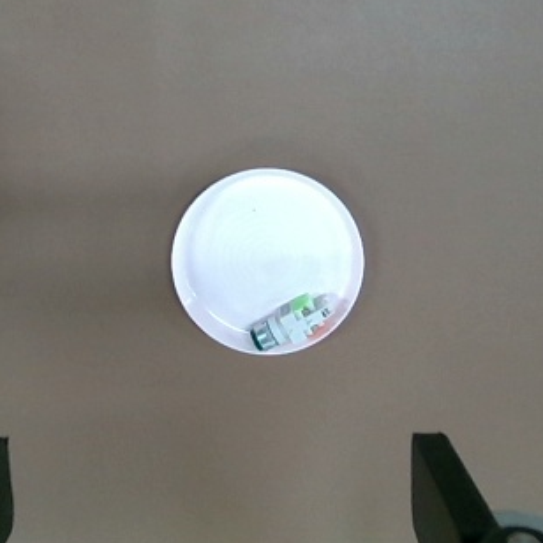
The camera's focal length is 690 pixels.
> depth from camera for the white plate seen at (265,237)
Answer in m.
0.666
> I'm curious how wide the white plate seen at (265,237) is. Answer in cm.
18.2
